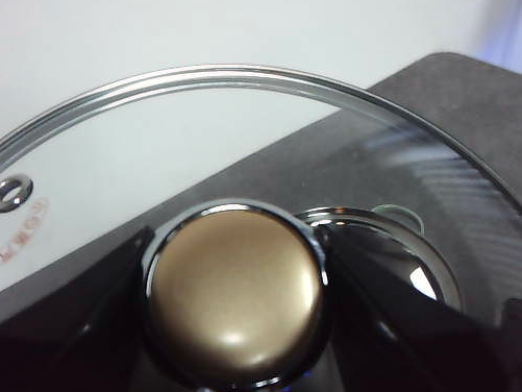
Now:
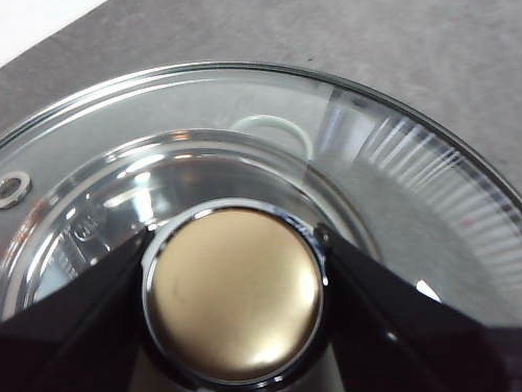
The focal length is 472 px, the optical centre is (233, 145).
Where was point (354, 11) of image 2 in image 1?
[485, 145]
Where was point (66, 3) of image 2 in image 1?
[268, 128]
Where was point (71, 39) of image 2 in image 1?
[269, 151]
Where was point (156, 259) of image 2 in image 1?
moved
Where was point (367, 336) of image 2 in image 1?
on the gripper
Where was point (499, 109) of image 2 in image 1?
out of view
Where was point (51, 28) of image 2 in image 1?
[257, 144]
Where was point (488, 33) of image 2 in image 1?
out of view
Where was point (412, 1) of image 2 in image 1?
out of view
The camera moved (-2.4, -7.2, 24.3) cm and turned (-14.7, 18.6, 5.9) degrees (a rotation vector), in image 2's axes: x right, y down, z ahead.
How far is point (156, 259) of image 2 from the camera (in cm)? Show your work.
In image 1: it moved, so can't triangulate
Depth ≈ 10.2 cm
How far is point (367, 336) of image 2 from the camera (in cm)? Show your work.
In image 1: it moves with the camera, so can't triangulate
Depth ≈ 9.1 cm
